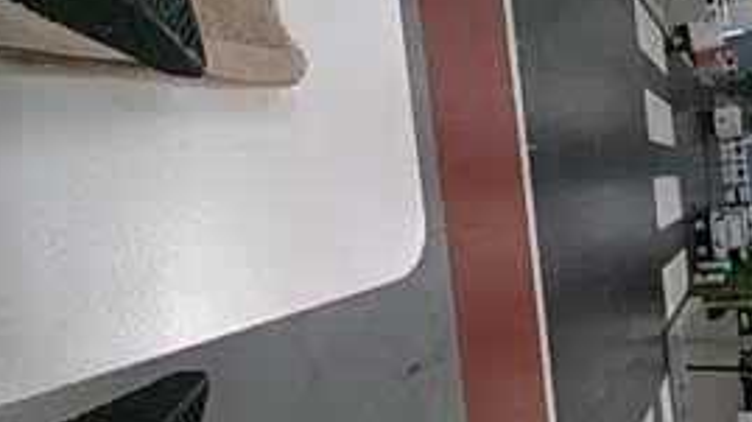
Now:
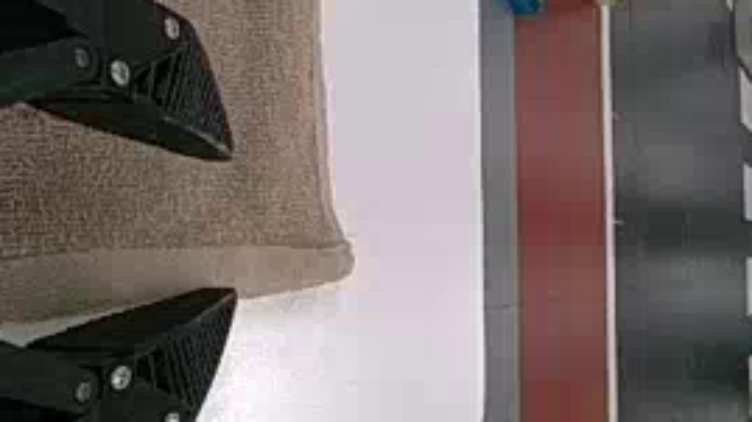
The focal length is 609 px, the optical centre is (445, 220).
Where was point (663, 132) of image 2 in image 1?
[567, 60]
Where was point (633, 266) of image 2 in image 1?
[550, 191]
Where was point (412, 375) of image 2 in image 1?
[362, 187]
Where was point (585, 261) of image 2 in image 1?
[504, 186]
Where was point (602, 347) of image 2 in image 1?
[527, 267]
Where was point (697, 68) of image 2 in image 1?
out of view
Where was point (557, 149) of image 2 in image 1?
[467, 78]
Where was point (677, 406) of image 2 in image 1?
[601, 317]
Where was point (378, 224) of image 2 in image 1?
[319, 54]
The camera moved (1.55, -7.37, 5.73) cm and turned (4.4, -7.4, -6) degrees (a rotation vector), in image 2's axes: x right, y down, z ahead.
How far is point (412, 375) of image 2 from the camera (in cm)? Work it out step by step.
Match in image 1: (362, 187)
Lens distortion: small
Corrected for the turn = (362, 187) rotated by (-4.4, 7.4, 6) degrees = (443, 230)
Parallax in y = 230 - 375 = -145 px
Pixels from centre = 230 - 220 = 10 px
Depth = (focal length × move down - pixels from centre × move ahead) / parallax = (609 × (-7.37) - 10 × 5.73) / (-145) = (-4488.33 - 57.3) / (-145) = -4545.63 / (-145) = 31.3 cm
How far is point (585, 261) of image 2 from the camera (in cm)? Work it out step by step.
Match in image 1: (504, 186)
Lens distortion: small
Corrected for the turn = (504, 186) rotated by (-4.4, 7.4, 6) degrees = (586, 243)
Parallax in y = 243 - 261 = -18 px
Pixels from centre = 243 - 220 = 23 px
Depth = (focal length × move down - pixels from centre × move ahead) / parallax = (609 × (-7.37) - 23 × 5.73) / (-18) = (-4488.33 - 131.79) / (-18) = -4620.12 / (-18) = 256.7 cm
